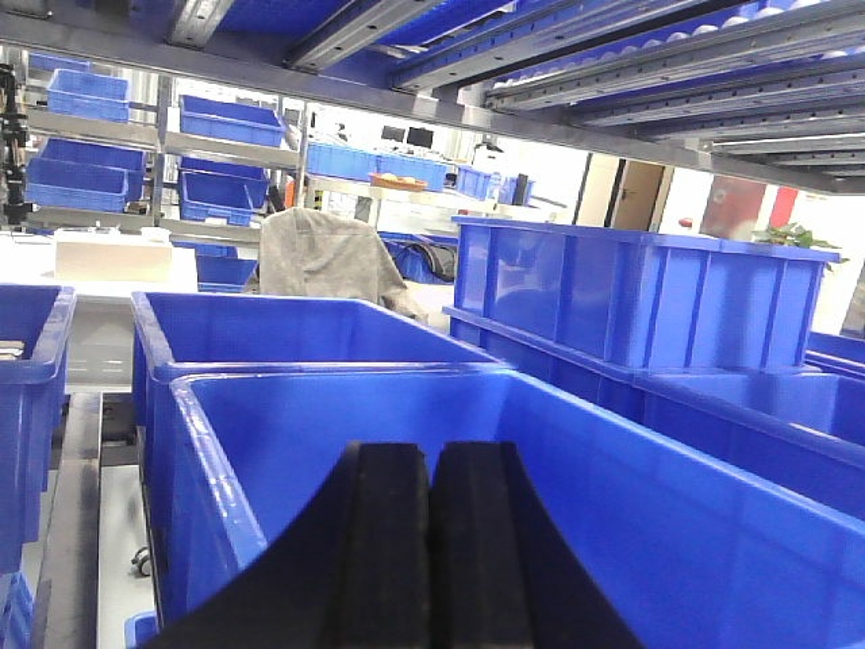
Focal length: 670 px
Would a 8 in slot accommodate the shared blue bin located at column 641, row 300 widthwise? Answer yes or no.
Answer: Yes.
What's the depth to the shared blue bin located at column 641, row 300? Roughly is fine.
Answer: About 77 cm from the camera.
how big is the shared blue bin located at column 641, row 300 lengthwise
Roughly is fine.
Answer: 49 cm end to end.
